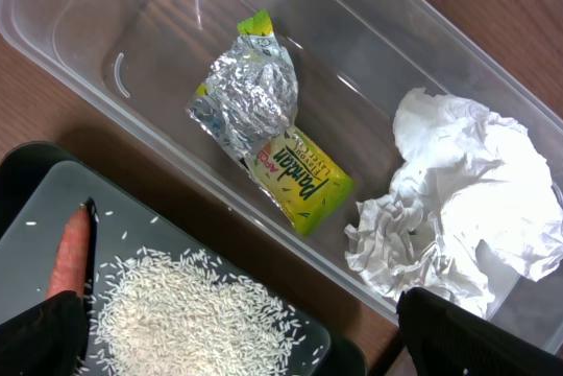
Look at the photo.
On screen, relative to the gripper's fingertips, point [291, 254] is higher.
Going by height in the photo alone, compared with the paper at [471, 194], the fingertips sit lower.
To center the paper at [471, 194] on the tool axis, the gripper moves 5.6 inches to the right and 0.9 inches down.
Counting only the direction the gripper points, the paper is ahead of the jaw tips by 4.4 inches.
